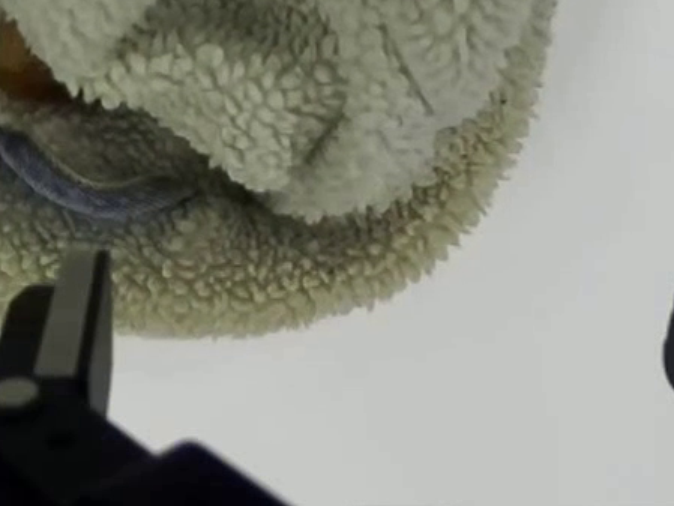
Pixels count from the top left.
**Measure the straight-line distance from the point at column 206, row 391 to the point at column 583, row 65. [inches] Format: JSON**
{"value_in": 6.9}

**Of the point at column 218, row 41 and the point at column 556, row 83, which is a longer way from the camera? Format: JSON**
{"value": "point at column 556, row 83"}

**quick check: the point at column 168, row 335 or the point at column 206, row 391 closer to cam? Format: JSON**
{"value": "point at column 168, row 335"}

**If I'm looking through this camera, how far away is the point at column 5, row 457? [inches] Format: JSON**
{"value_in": 4.1}

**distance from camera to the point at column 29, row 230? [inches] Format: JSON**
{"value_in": 11.4}

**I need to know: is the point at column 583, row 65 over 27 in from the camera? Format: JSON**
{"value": false}

